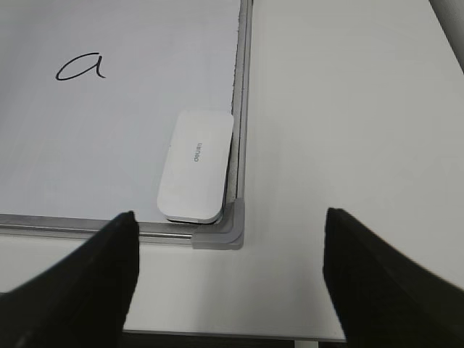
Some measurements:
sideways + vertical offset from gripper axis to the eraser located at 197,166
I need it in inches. 1.1 inches left, 2.9 inches down
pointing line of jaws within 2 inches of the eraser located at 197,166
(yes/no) No
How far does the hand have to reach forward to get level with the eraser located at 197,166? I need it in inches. About 8.2 inches
